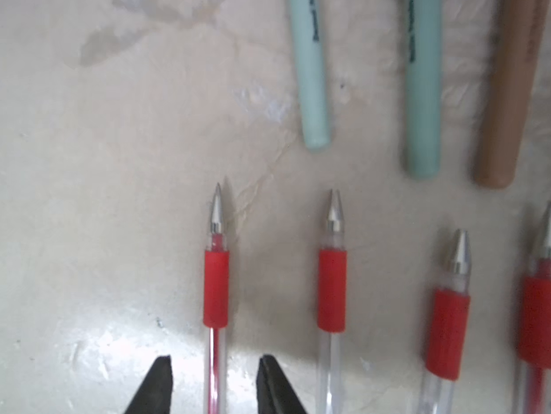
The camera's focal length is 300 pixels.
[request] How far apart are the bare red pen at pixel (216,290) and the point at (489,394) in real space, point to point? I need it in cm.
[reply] 11.2 centimetres
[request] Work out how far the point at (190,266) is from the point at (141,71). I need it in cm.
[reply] 8.4 centimetres
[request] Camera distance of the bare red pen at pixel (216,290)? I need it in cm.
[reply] 12.1 centimetres
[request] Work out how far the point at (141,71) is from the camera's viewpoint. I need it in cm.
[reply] 12.4 centimetres
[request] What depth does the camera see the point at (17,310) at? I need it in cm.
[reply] 12.3 centimetres
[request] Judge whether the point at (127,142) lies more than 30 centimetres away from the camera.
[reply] no
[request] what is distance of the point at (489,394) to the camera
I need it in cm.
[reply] 13.6 centimetres
